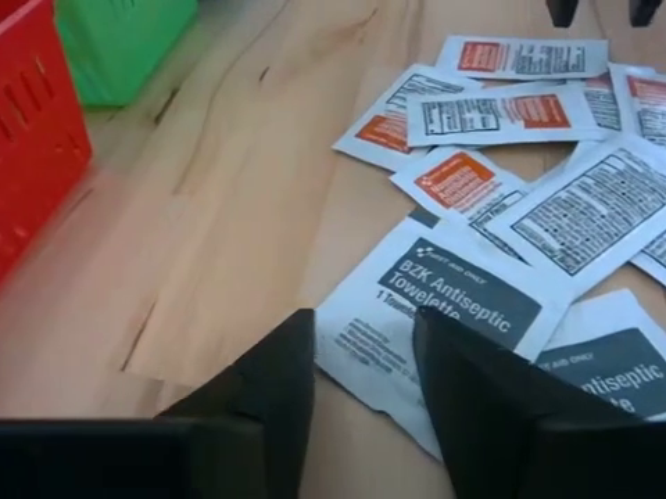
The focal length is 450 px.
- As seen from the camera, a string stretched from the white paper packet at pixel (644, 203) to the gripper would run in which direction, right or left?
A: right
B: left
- B
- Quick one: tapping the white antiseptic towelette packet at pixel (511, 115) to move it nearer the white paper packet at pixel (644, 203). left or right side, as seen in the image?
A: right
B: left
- B
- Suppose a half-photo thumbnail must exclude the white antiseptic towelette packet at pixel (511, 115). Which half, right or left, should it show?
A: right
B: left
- B
